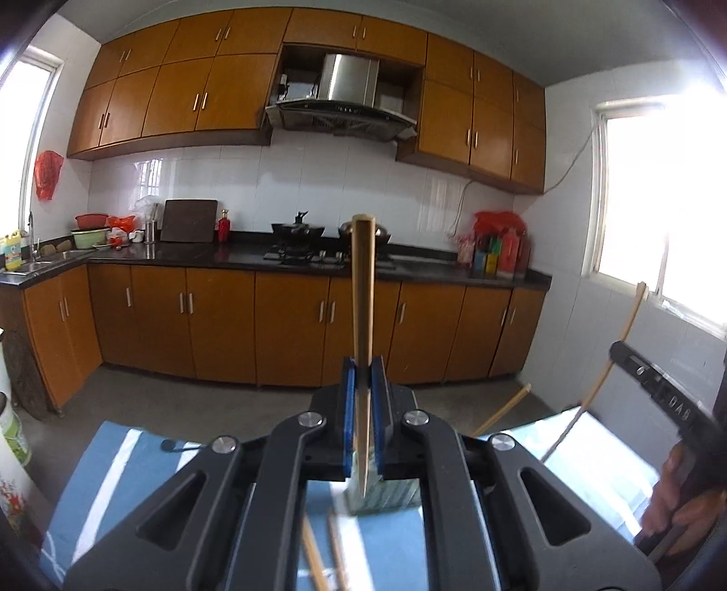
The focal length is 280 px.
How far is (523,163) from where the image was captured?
161.3 centimetres

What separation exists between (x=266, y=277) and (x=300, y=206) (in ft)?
2.266

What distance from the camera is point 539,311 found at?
1.746m

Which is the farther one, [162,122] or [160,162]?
[160,162]

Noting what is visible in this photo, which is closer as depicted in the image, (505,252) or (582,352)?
(582,352)

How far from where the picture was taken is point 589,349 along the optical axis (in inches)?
51.38

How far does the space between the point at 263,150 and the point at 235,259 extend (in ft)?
2.732

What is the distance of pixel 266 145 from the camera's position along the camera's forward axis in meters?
1.582

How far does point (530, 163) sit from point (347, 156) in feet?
4.402

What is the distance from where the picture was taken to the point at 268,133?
4.743ft

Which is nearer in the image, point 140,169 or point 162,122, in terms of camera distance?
point 162,122

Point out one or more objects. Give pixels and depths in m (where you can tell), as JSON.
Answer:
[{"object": "grey slotted utensil holder", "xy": [386, 498], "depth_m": 0.316}, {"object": "wooden chopstick", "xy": [364, 291]}]

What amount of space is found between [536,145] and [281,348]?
2.268 metres

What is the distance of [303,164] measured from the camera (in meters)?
1.689

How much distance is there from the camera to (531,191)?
5.769 ft

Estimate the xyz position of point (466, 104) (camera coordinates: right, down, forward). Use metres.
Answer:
(0.679, -1.256, 1.415)

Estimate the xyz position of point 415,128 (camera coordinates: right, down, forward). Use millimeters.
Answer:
(320, -1011, 1441)

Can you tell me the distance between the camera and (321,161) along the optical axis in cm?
170.6
